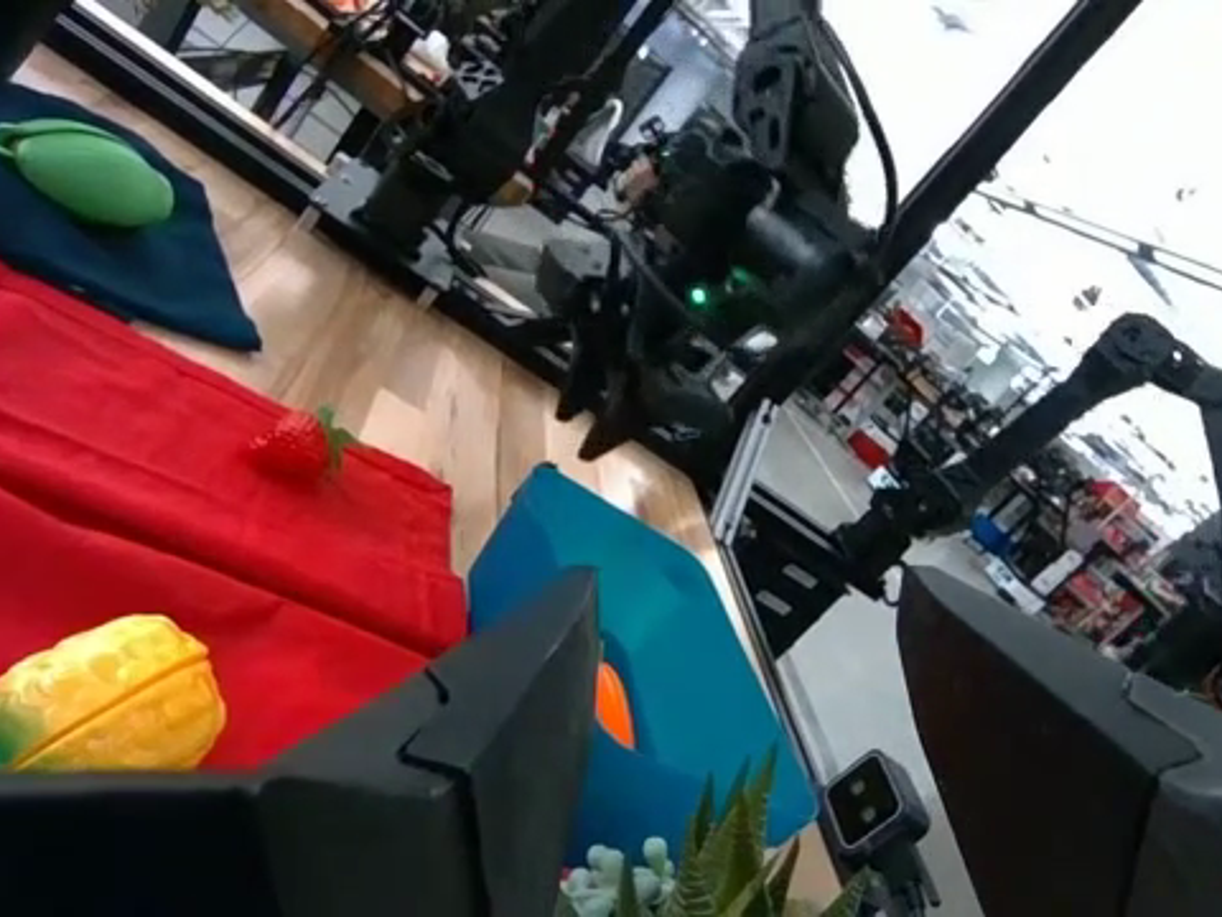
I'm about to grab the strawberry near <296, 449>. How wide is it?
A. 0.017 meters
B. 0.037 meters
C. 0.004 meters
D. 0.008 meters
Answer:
B.
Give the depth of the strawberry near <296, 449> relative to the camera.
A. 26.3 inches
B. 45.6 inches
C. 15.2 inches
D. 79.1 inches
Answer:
C.
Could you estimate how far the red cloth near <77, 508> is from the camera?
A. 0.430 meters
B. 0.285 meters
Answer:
B.
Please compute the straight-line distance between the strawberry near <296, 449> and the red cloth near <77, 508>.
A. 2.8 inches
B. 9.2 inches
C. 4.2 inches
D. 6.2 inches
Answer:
C.
